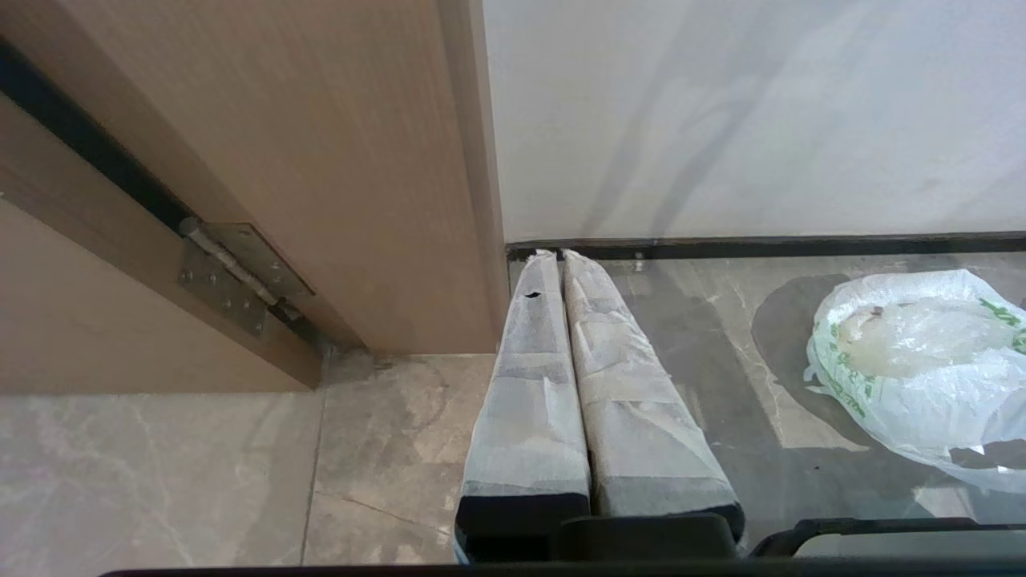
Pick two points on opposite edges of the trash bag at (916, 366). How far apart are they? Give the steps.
True span ≈ 21.9 cm
Opposite edges: (916, 273), (916, 460)
Span in the image = 460 - 273 = 187 px
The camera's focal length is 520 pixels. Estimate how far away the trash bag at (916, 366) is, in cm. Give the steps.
Depth = focal length × true span / span in the image = 520 × 21.9 / 187 = 60.9 cm
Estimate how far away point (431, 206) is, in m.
0.403
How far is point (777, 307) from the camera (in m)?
0.773
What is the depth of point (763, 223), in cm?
73.9
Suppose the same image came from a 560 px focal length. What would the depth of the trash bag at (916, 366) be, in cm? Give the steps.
Depth = focal length × true span / span in the image = 560 × 21.9 / 187 = 65.6 cm
